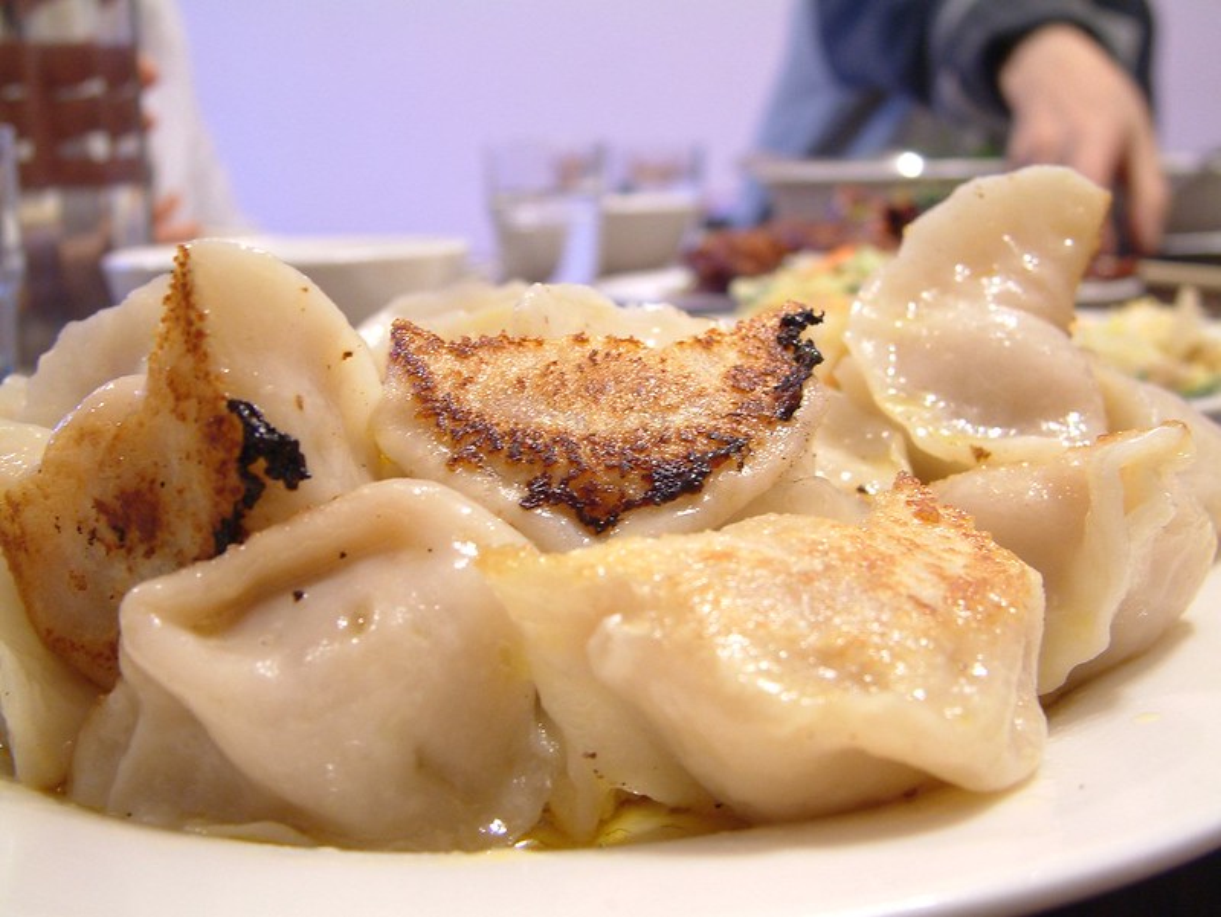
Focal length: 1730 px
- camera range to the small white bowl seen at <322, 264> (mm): 480
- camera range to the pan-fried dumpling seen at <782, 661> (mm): 257
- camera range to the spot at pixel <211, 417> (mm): 271
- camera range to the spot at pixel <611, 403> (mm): 287
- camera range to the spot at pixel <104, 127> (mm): 679
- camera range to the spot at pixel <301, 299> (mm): 289
